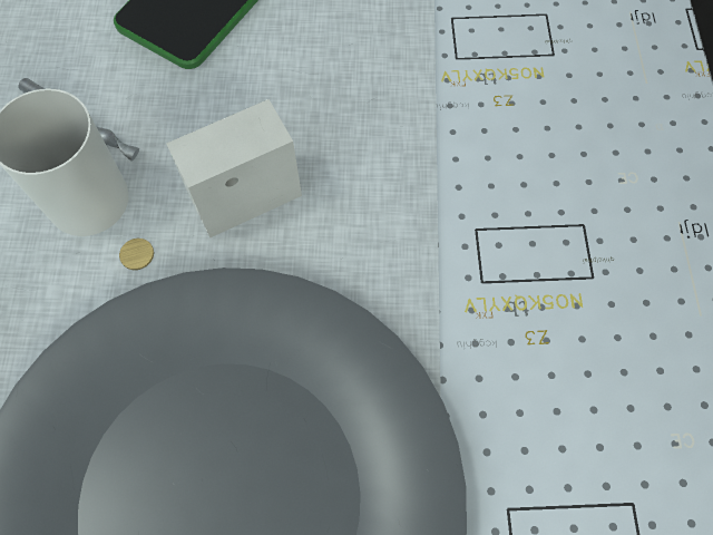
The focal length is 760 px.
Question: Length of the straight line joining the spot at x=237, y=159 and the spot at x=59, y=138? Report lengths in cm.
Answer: 12.1

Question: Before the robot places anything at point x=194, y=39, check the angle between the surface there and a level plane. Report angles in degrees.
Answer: 0

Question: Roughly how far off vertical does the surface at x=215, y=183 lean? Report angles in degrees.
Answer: 0

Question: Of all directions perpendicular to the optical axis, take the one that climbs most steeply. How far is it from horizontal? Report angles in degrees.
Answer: 23

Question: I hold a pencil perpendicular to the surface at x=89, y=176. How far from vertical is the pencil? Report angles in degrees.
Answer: 89

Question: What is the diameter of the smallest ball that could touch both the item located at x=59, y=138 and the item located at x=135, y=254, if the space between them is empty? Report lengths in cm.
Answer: 1.6

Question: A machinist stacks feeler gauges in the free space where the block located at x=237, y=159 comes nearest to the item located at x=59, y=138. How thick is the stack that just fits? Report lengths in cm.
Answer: 3.7

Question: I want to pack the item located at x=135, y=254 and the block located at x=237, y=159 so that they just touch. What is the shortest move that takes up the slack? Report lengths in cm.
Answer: 3.3

